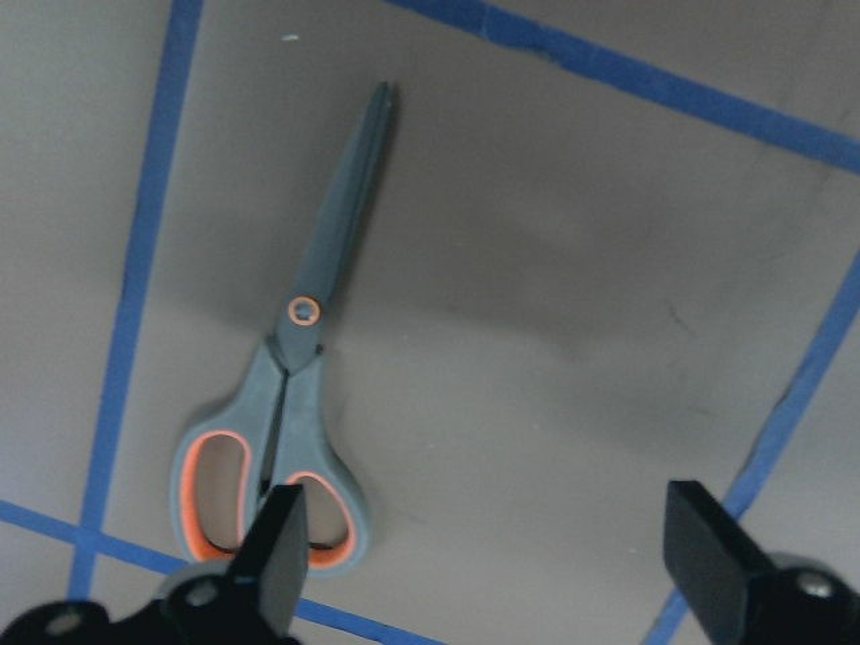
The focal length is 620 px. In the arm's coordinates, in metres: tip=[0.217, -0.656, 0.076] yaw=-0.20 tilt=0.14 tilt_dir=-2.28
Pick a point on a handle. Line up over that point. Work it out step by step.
Handle: at (305, 456)
Going straight down, the gripper lands at: (480, 433)
Gap right in the image ≈ -0.063 m
Gap up in the image ≈ -0.005 m
Image right, in the arm's axes = (cos(yaw), sin(yaw)) = (cos(-0.20), sin(-0.20)) = (0.980, -0.199)
Image up, in the arm's axes = (-sin(yaw), cos(yaw)) = (0.199, 0.980)
Move = gap right × image right + gap up × image up = -0.063 × (0.980, -0.199) + (-0.005) × (0.199, 0.980) = (-0.063, 0.008) m
Goal = tip + move = (0.217, -0.656) + (-0.063, 0.008) = (0.154, -0.648) m
Length of the move = √((-0.063)² + 0.008²) = 0.064 m
Lined up before the move (within 0.02 m)? 0.064 ≥ 0.02, so no
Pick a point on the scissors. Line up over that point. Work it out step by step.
Scissors: at (273, 417)
Going straight down, the gripper lands at: (480, 433)
Gap right in the image ≈ -0.074 m
Gap up in the image ≈ 0.011 m
Image right, in the arm's axes = (cos(yaw), sin(yaw)) = (cos(-0.20), sin(-0.20)) = (0.980, -0.199)
Image up, in the arm's axes = (-sin(yaw), cos(yaw)) = (0.199, 0.980)
Move = gap right × image right + gap up × image up = -0.074 × (0.980, -0.199) + 0.011 × (0.199, 0.980) = (-0.070, 0.026) m
Goal = tip + move = (0.217, -0.656) + (-0.070, 0.026) = (0.147, -0.630) m
Length of the move = √((-0.070)² + 0.026²) = 0.075 m
Lined up before the move (within 0.02 m)? 0.075 ≥ 0.02, so no
